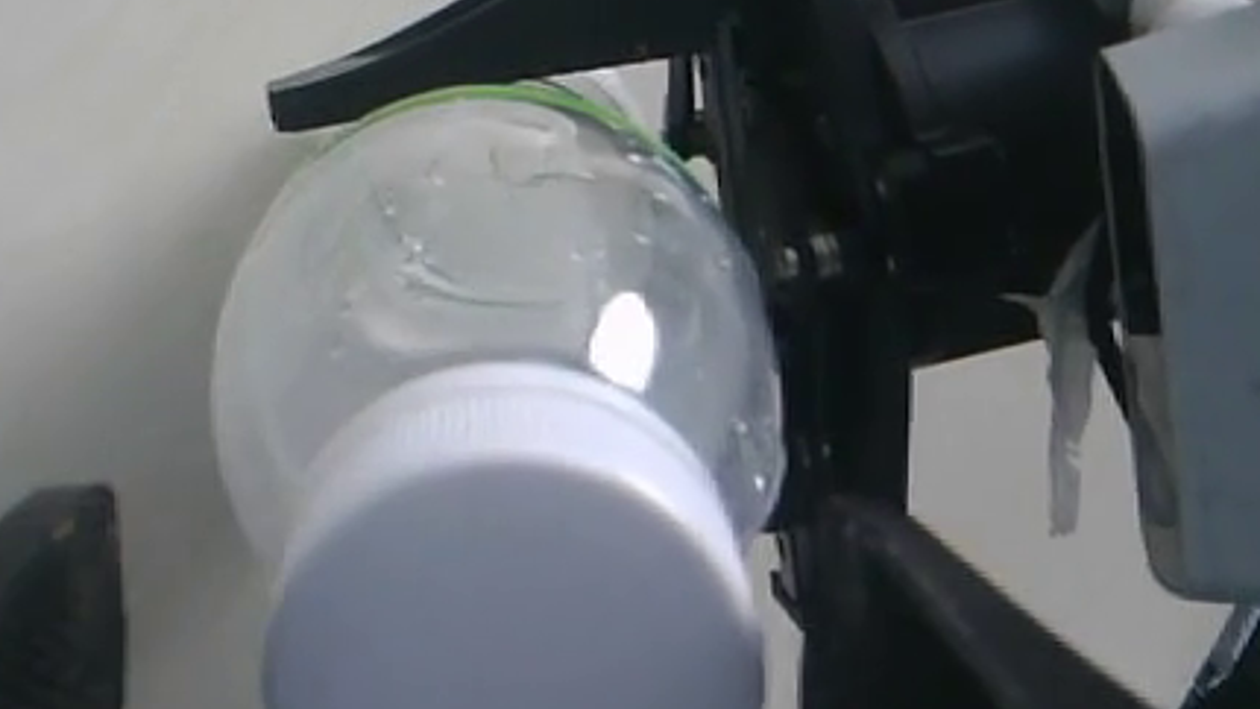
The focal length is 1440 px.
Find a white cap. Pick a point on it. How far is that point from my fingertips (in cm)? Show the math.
Where the fingertips would meet: pixel (486, 600), depth ≈ 12.0 cm
White cap: pixel (514, 660), depth ≈ 10.6 cm
Ahead = object depth − fingertip depth = 10.6 − 12.0 = -1.4 cm
Right of the fingertips ≈ 0.2 cm
Down from the fingertips ≈ 0.1 cm
Total distance = √(ahead² + right² + down²) = √((-1.4)² + 0.2² + 0.1²) = 1.4 cm
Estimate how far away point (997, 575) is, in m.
0.421
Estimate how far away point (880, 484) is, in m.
0.246
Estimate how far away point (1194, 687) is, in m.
0.440
